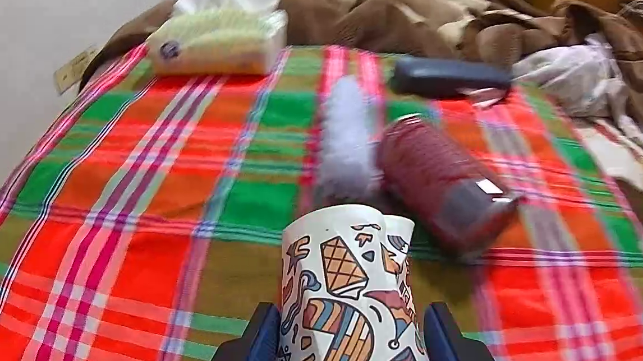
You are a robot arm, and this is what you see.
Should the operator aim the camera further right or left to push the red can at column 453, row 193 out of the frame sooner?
left

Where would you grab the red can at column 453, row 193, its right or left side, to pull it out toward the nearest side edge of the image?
right

